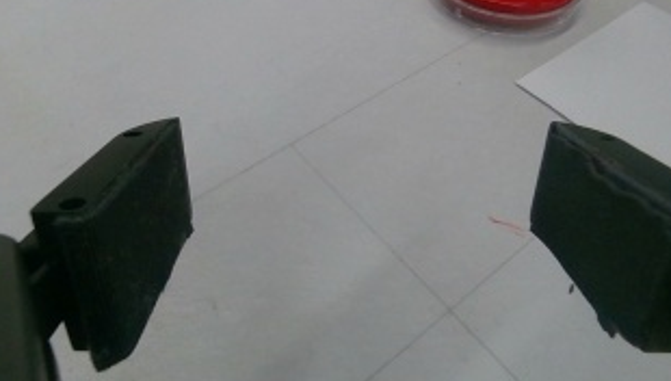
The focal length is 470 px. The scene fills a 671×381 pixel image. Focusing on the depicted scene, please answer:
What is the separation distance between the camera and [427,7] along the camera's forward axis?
0.254m

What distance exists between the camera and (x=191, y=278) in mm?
162

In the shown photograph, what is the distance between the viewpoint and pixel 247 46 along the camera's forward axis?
235 millimetres

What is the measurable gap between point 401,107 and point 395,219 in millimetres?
60

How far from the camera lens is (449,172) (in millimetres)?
189

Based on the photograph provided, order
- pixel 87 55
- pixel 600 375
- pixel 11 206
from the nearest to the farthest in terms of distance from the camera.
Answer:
pixel 600 375 → pixel 11 206 → pixel 87 55

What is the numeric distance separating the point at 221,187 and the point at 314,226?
41mm

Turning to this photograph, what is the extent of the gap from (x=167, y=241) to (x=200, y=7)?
0.198m

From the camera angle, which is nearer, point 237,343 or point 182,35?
point 237,343

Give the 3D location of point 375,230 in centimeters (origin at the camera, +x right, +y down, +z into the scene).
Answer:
(1.5, 1.5, 17.3)

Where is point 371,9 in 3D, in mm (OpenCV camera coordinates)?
(19, -97, 253)

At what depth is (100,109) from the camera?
0.687 ft

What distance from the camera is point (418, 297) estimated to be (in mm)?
158

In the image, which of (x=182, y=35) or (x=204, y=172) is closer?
(x=204, y=172)

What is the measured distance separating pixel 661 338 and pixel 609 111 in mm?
161

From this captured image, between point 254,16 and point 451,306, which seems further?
point 254,16

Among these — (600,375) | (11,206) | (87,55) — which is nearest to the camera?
(600,375)

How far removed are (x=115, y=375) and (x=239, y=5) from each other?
0.195 m

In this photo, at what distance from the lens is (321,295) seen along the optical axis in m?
0.158

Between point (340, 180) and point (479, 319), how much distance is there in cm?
7.2

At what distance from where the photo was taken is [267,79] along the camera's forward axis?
8.71 inches

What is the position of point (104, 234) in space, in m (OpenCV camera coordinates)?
(-0.035, 0.007, 0.071)

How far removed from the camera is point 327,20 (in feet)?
0.811
